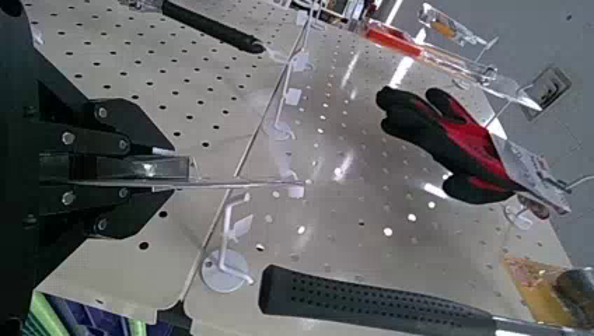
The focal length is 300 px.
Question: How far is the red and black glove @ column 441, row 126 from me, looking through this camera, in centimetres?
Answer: 28.2

